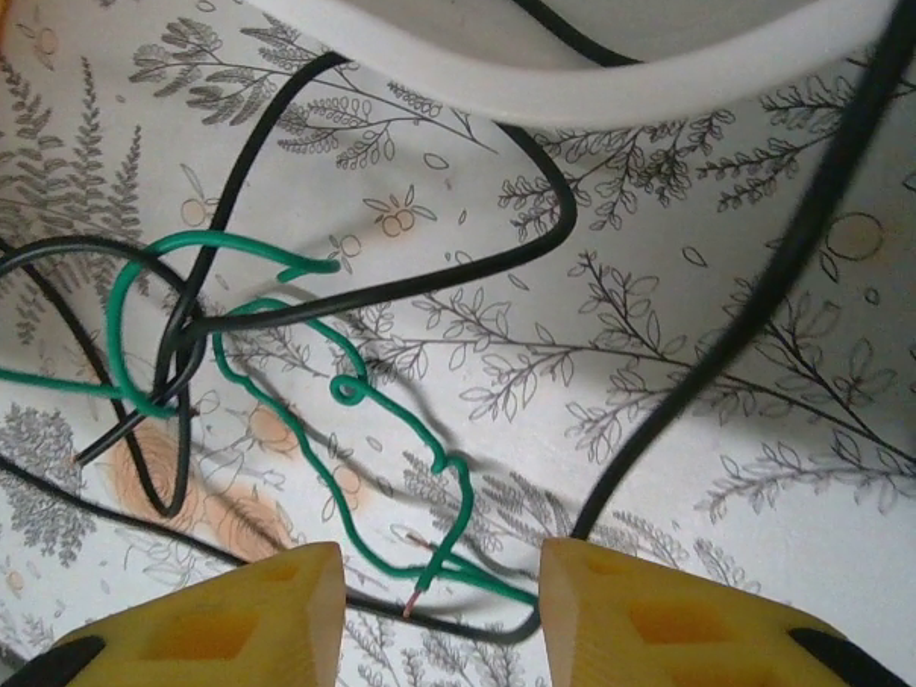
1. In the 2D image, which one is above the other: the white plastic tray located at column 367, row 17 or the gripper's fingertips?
the white plastic tray located at column 367, row 17
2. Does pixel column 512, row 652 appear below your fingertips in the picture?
yes
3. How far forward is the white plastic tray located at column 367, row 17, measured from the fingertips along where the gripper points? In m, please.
about 0.010 meters
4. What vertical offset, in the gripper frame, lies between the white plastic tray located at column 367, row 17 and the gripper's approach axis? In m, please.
up: 0.077 meters
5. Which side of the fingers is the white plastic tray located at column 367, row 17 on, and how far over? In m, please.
left: 0.009 meters
